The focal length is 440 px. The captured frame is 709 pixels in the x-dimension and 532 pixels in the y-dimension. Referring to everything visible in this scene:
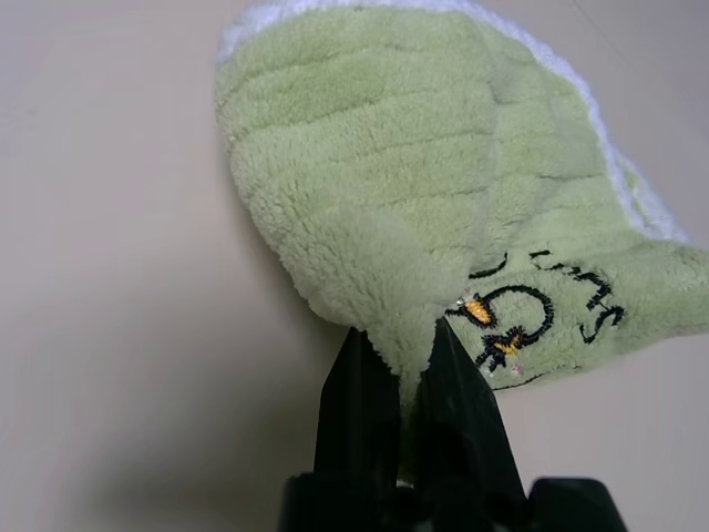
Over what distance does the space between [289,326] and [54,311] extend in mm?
62

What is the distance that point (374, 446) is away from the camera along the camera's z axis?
74mm

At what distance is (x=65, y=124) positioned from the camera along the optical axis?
134 mm

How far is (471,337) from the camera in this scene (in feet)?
0.39

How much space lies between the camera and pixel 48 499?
0.322ft

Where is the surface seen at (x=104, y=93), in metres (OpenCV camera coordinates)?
(-0.082, -0.060, 0.143)

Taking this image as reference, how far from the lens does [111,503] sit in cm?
10.2

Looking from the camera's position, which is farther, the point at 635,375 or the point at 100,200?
the point at 635,375

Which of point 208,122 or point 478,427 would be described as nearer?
point 478,427

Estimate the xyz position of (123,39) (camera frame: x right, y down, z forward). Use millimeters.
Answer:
(-81, -84, 155)

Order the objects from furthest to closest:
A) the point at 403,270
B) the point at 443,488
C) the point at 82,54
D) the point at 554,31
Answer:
the point at 554,31 > the point at 82,54 > the point at 403,270 > the point at 443,488

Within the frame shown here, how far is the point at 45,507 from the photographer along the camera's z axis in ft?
0.32

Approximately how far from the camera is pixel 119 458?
106 millimetres

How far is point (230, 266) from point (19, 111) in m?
0.08

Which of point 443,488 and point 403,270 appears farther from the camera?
point 403,270

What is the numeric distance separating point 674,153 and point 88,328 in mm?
345

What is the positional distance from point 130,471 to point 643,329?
150 millimetres

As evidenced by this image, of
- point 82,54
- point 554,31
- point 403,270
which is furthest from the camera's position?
point 554,31

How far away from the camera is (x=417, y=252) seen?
0.341 feet

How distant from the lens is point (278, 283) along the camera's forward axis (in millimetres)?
141

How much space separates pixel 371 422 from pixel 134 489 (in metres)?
0.07

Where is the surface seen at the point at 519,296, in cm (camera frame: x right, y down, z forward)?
(4.8, 0.7, 12.6)
